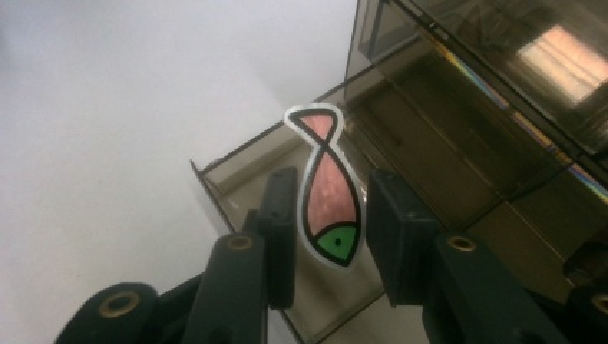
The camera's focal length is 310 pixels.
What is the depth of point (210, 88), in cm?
16.8
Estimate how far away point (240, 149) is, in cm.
13.5
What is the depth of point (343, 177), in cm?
9.3
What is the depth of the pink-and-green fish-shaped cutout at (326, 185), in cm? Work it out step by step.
Real span: about 5.0 cm
Edge pixels: (316, 103), (337, 268)
Apparent span = sqrt((337 - 316)^2 + (268 - 103)^2) = 166 px
Depth = focal length * real span / apparent span = 310 * 5.0 / 166 = 9.3 cm
